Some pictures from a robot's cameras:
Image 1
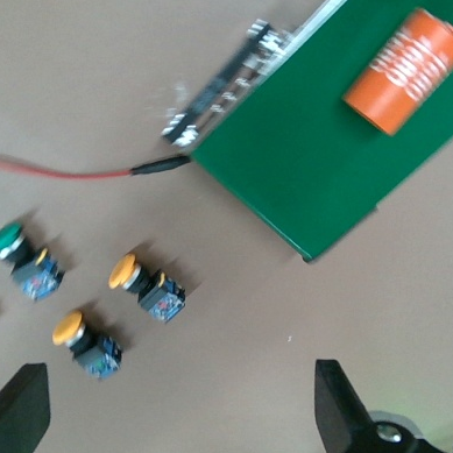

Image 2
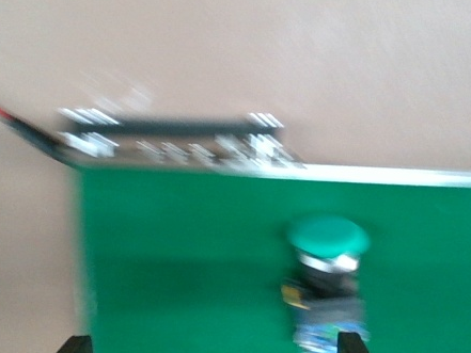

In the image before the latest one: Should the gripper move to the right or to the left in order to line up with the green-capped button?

Left.

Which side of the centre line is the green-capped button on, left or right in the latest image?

Right.

